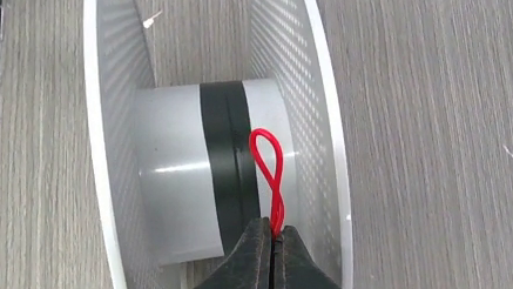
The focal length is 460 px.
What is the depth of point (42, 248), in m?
0.296
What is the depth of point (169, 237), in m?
0.186
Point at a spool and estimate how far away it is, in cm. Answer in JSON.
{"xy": [181, 187], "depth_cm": 18.0}
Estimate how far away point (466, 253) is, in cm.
33.4
